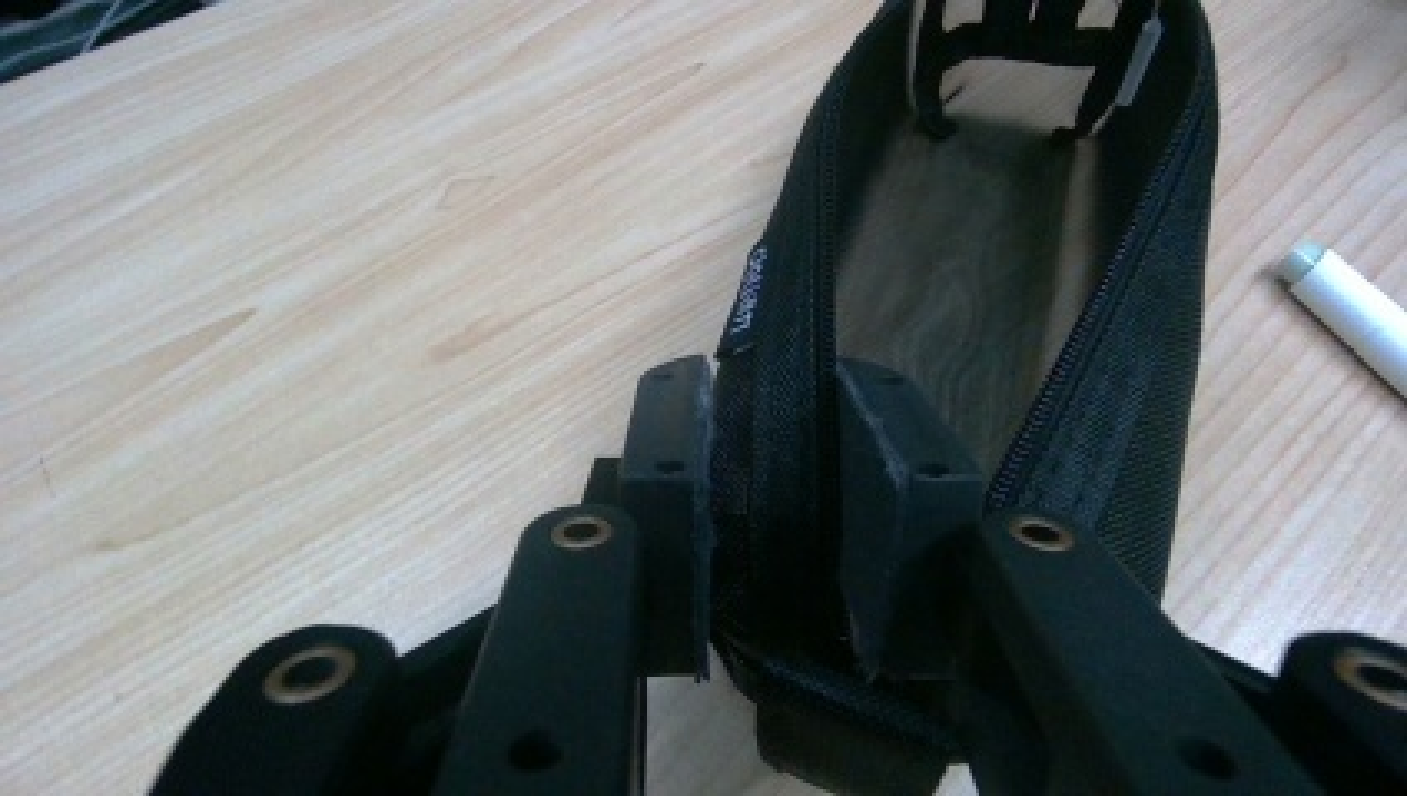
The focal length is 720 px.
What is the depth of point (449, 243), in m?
0.223
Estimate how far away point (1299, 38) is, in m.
0.255
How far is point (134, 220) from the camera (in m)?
0.239
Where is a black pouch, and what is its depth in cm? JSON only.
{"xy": [980, 257], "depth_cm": 20.5}
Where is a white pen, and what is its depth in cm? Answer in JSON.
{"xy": [1332, 290], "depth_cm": 18.0}
